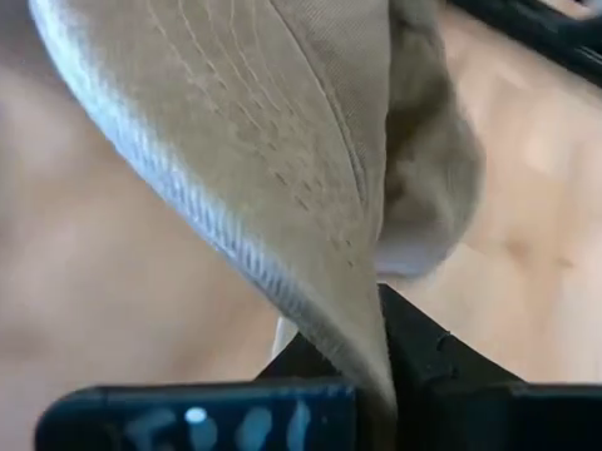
Check which of the point at column 294, row 168 and the point at column 112, row 288 is farther from the camera. Return JSON.
Answer:
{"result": "point at column 112, row 288"}
Depth to the point at column 512, row 157, please. [inches] A rough figure will do. Return JSON.
Answer:
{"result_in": 15}
Tell me how far into the scene the point at column 136, row 155 sits, measured from the camera. [inches] A rough figure will do. Return JSON.
Answer:
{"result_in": 3}
From the camera's point of view, which is nearer: the point at column 493, row 23 or the point at column 74, row 272? Return JSON.
Answer:
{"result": "point at column 74, row 272"}
Work out how far the point at column 575, row 78 is from the camera's viewpoint. [inches] A rough figure will do. Return JSON.
Answer:
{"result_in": 18}
Can you measure the point at column 512, row 157 to the point at column 575, row 78 in inches? A rough figure will do. Return JSON.
Answer:
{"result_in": 7}
